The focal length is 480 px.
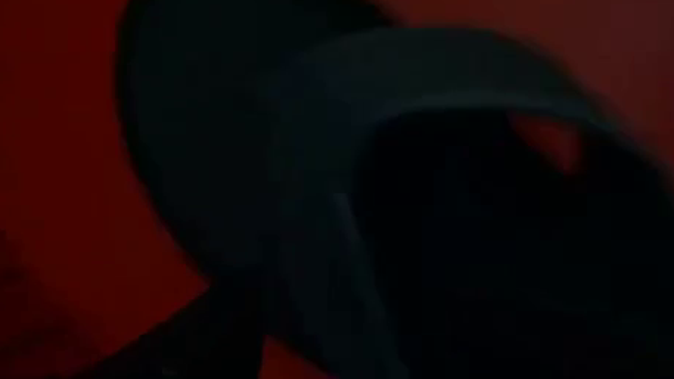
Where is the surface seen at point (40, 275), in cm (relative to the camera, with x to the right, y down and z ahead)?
(-13.4, 3.9, 20.5)

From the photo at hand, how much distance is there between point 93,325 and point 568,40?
21.2cm

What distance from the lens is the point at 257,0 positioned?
0.540 feet

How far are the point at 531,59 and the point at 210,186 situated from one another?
116 mm

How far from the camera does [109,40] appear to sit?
187mm

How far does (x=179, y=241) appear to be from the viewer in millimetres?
184

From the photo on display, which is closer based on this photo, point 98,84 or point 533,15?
point 533,15

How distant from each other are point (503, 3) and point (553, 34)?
18 millimetres

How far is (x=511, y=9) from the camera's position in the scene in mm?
153

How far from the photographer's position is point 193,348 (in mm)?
64

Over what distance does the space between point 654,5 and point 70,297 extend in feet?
0.79

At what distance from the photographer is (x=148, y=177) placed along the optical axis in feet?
0.60

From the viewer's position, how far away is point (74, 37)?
0.625 ft

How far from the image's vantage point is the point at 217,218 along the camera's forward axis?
6.95 inches

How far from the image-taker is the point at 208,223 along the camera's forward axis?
0.18m

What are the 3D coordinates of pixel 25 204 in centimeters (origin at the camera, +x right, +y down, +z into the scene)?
(-14.0, 0.7, 20.4)

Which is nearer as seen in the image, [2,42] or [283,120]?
[283,120]

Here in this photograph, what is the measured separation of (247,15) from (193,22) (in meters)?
0.02

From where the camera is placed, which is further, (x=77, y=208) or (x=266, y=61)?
(x=77, y=208)

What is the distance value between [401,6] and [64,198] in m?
0.16

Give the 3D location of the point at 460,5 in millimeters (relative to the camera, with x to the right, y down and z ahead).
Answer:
(39, -59, 156)
